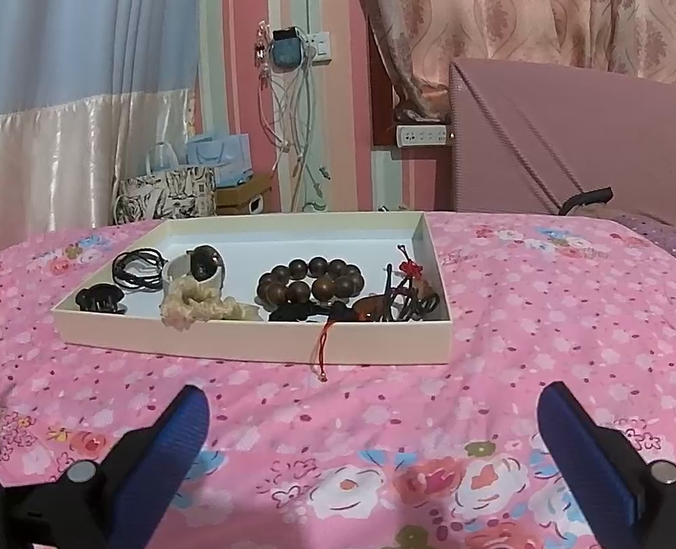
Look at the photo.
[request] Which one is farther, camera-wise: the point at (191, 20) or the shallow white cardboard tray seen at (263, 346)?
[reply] The point at (191, 20)
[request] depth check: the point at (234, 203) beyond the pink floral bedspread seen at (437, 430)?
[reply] Yes
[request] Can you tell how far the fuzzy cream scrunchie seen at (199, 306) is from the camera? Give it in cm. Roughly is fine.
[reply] 27 centimeters
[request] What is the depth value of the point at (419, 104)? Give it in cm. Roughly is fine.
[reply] 109 centimeters
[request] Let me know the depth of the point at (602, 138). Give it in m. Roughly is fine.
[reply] 0.96 meters
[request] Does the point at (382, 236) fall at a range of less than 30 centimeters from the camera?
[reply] No
